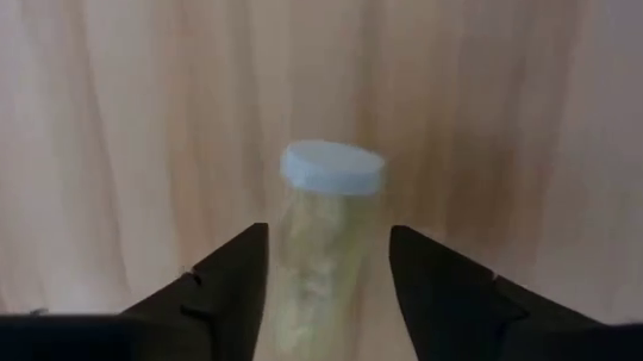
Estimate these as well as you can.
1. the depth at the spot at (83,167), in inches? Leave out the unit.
5.0
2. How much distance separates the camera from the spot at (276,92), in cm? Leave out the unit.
10.9
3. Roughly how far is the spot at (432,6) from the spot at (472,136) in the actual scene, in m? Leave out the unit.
0.035
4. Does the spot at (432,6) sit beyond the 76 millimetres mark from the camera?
Yes.
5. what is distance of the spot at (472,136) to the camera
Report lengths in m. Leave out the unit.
0.104
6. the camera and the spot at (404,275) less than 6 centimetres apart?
No.
